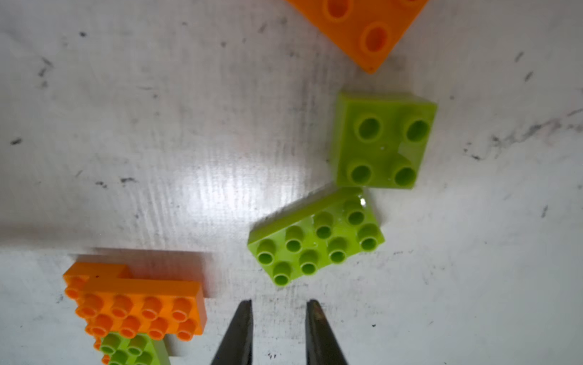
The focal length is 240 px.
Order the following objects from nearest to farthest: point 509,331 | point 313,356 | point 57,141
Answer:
point 313,356, point 57,141, point 509,331

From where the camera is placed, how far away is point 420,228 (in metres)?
0.142

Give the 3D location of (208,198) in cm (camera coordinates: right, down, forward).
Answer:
(-4.5, 0.8, 12.6)

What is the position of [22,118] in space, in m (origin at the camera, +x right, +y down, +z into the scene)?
(-0.124, -0.027, 0.102)

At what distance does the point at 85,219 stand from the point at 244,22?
0.418 ft

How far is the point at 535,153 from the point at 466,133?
0.039 m

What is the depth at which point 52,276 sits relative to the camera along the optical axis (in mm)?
141

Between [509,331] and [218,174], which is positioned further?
[509,331]

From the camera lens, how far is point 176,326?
0.445 ft

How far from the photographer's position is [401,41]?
0.329 ft

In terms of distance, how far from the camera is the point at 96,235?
0.430ft

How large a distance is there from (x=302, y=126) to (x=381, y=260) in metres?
0.093

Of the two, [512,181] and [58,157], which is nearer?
[58,157]

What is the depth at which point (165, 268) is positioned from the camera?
0.476 ft

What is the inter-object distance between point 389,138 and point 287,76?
0.158ft

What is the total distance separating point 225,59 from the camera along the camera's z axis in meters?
0.098

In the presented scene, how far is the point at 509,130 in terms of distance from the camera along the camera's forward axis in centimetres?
12.1

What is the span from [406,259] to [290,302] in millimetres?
78

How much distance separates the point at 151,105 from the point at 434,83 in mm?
125

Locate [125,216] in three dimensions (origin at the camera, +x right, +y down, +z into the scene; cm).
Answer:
(-9.2, 1.7, 12.7)

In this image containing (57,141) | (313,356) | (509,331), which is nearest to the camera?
(313,356)

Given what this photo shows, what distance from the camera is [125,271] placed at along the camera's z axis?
14.0 cm

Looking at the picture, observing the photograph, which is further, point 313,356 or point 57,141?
point 57,141
